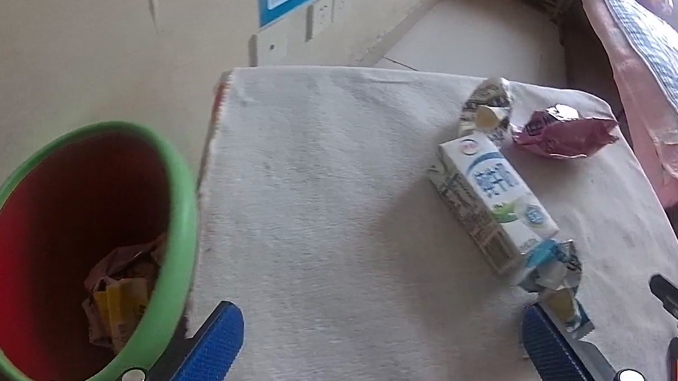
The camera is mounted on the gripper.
### Set the gripper width for the white milk carton near (481,188): how wide is it? (Unit: m) Number only.
0.061

### Pick the nearer of the white milk carton near (481,188) and the pink snack bag near (557,132).
white milk carton

